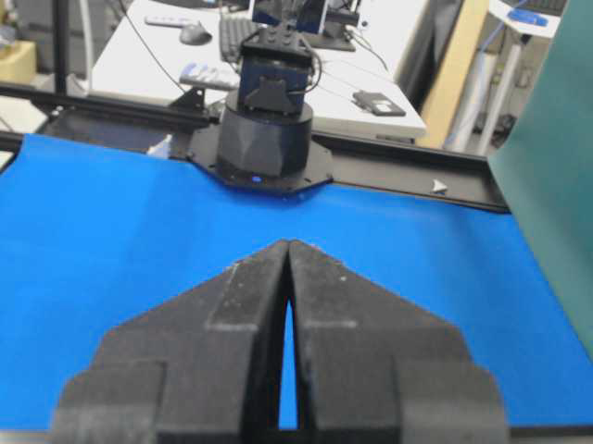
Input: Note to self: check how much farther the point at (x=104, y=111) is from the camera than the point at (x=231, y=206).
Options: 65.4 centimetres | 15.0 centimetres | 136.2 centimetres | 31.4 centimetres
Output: 15.0 centimetres
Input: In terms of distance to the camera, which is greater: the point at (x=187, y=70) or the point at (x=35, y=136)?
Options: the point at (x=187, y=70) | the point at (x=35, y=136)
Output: the point at (x=187, y=70)
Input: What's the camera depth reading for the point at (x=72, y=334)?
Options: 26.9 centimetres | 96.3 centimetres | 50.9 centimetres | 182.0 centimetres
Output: 50.9 centimetres
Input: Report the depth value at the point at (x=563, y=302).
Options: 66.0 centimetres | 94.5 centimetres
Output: 66.0 centimetres
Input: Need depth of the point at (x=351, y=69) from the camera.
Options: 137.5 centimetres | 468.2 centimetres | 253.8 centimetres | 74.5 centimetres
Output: 137.5 centimetres
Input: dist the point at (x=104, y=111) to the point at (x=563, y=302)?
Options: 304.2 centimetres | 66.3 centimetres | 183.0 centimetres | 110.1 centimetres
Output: 66.3 centimetres
